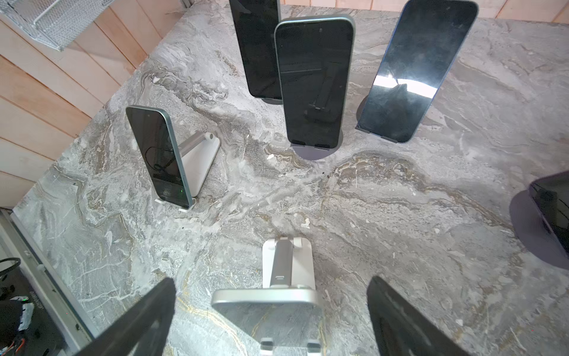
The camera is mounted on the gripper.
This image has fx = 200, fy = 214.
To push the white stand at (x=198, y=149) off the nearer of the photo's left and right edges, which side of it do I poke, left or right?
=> Right.
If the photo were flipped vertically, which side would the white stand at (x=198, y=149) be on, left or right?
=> Left.
